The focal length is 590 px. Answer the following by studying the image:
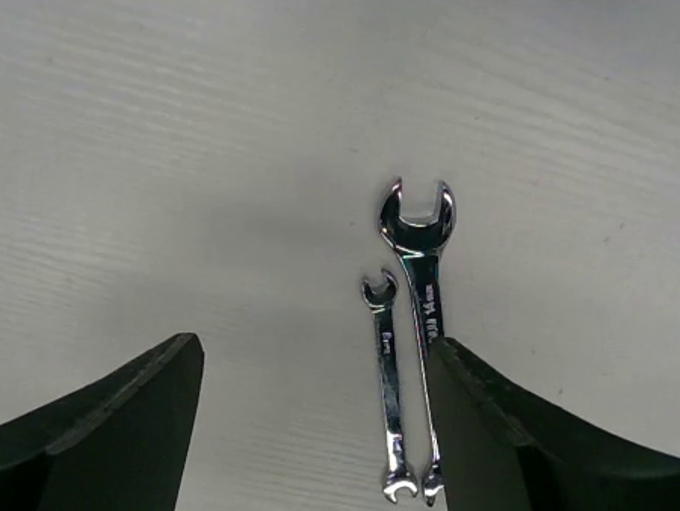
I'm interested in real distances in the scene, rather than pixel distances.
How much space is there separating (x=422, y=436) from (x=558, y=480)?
19.2cm

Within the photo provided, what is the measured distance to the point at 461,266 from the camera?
22.6cm

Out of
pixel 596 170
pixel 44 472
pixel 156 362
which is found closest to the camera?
pixel 44 472

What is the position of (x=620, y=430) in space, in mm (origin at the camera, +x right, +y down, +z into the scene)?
(125, 78, 260)

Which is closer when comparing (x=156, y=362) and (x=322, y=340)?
(x=156, y=362)

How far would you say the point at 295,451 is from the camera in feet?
0.798

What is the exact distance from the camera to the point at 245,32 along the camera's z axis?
0.630 feet

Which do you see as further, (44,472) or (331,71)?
(331,71)

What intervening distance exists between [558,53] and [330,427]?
6.50 inches

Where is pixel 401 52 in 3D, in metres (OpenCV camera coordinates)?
(0.020, -0.068, 0.200)

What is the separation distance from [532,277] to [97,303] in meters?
0.165

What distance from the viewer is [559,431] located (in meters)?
0.085

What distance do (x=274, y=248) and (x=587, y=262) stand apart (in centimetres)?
12.2

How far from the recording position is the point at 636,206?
0.228 meters

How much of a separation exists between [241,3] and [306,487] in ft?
0.624

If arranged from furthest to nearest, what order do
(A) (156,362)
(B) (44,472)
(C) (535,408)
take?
(A) (156,362) → (C) (535,408) → (B) (44,472)

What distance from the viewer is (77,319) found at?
0.215 m

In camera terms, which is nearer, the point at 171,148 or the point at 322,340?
the point at 171,148

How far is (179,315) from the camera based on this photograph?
0.717 ft

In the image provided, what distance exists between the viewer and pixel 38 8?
18.3cm

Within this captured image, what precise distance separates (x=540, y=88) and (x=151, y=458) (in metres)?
0.175

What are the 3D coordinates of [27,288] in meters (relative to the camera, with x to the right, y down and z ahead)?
(-0.112, 0.012, 0.209)

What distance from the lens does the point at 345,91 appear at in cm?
20.1
